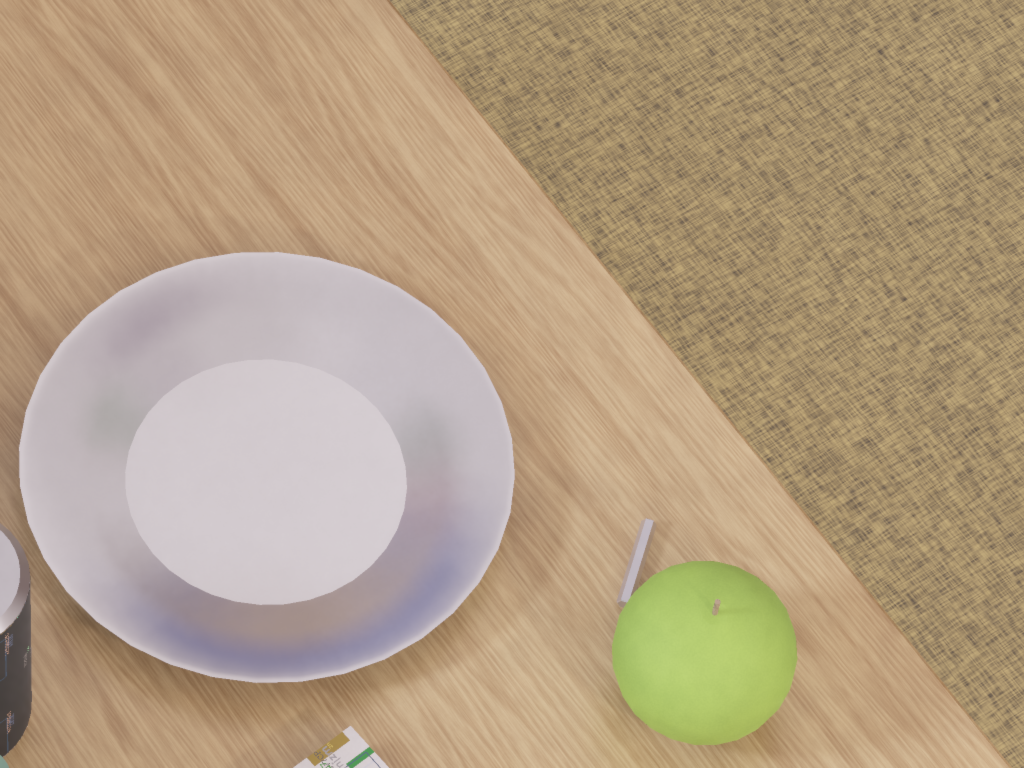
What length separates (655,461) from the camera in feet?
6.83

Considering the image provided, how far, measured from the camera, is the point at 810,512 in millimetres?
2799

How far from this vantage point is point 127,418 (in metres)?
2.06

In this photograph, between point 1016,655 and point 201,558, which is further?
point 1016,655

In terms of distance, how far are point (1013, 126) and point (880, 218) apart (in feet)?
0.38

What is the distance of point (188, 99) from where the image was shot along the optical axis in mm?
2160

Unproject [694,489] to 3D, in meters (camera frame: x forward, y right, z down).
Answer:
(2.076, 0.082, 0.047)

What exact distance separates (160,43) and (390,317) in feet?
0.62

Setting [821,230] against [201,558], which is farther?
[821,230]

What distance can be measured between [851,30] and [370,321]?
0.96 metres

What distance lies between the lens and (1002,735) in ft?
8.97

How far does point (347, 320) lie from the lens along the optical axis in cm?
209.1

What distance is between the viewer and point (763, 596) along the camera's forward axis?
197.6cm

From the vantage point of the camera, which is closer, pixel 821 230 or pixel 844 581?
pixel 844 581

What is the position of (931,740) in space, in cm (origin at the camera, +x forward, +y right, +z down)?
(202.2, 18.3, 15.5)

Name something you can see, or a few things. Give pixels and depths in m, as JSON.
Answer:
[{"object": "plate", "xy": [266, 467], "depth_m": 2.059}]

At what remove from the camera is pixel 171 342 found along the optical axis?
2081 millimetres

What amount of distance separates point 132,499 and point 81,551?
41 mm
